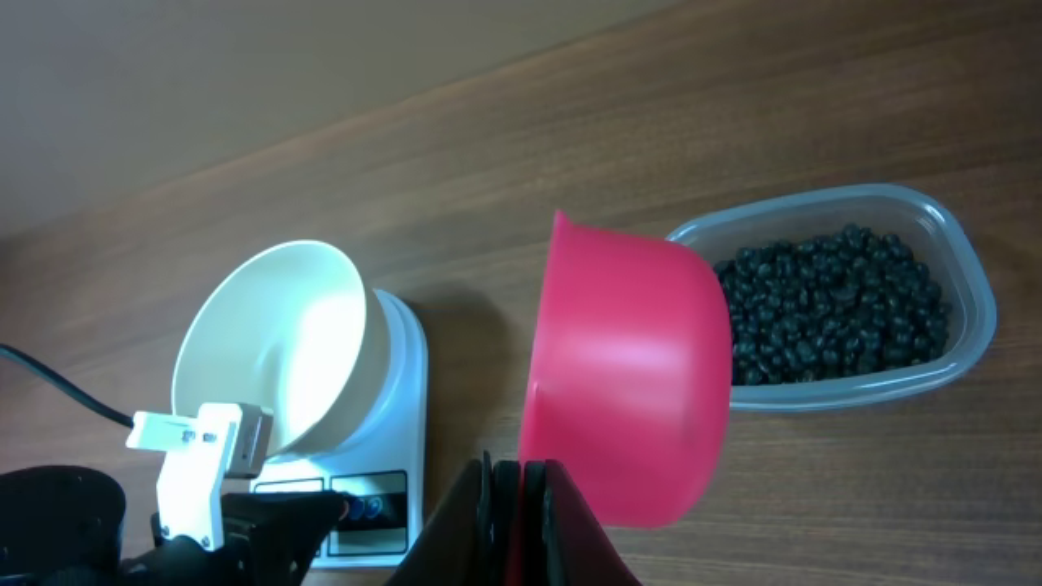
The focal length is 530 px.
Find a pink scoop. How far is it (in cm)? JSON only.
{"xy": [627, 397], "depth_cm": 11.0}
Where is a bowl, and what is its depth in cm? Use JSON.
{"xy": [884, 205], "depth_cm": 29.3}
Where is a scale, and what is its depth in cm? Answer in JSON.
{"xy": [370, 471], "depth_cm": 38.5}
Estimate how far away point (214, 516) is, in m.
0.278
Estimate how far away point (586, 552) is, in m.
0.061
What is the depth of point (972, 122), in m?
0.361
